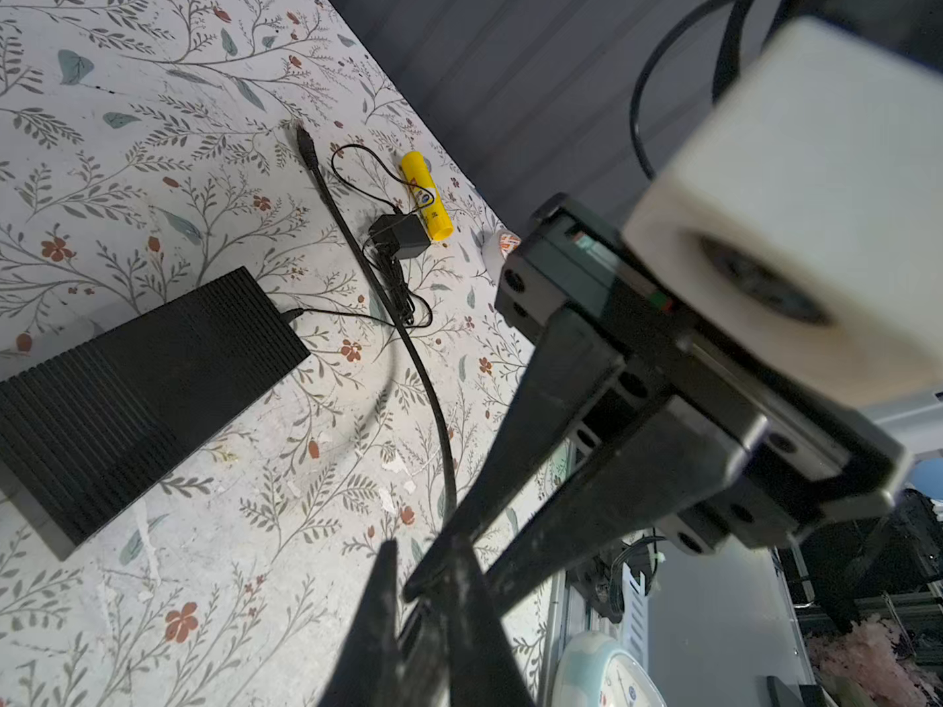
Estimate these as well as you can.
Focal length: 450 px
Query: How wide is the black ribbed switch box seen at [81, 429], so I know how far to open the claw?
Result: 6.5 centimetres, roughly.
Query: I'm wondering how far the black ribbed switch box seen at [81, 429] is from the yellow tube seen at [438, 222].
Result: Somewhere around 35.6 centimetres.
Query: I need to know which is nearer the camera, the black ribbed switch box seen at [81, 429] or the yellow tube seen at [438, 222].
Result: The black ribbed switch box is closest.
